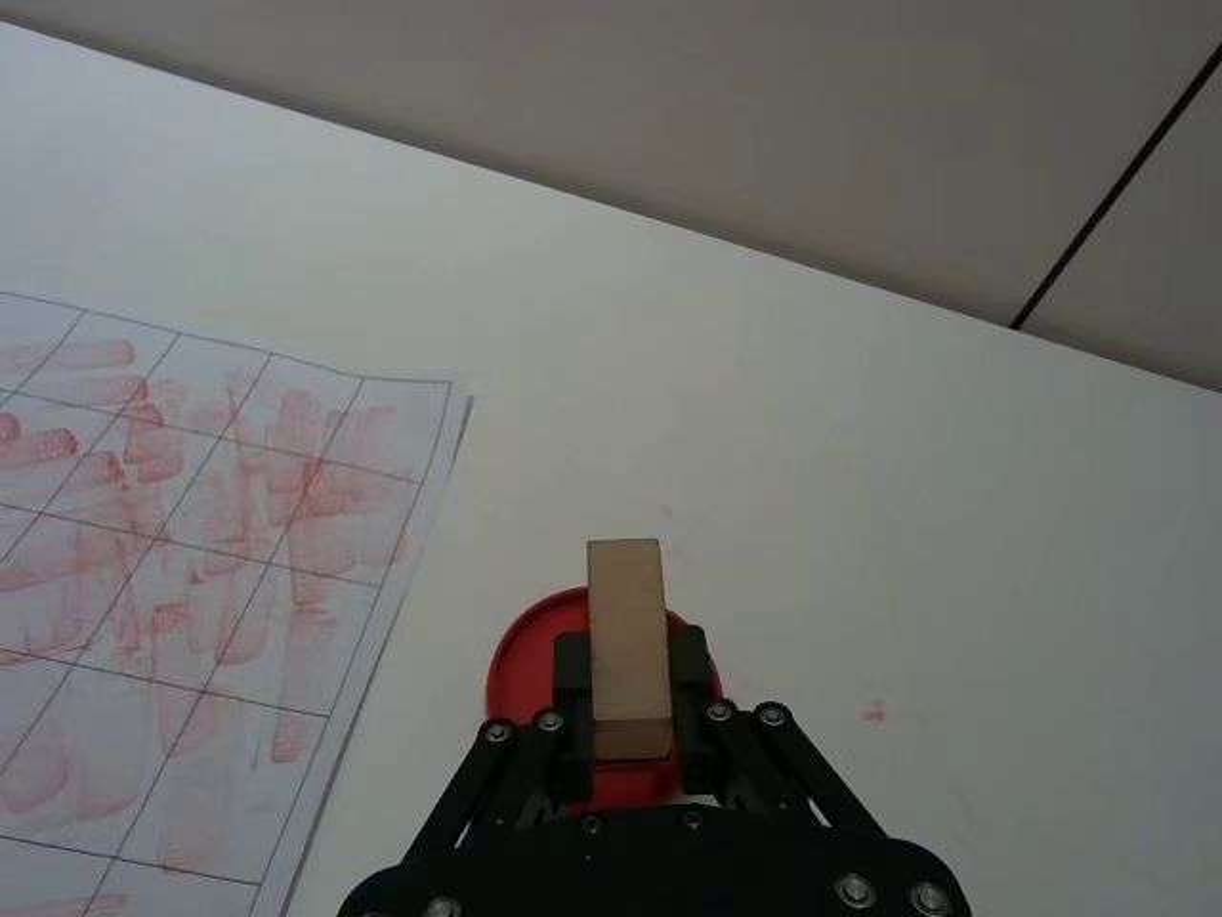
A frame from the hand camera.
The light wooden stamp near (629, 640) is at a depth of 0.17 meters.
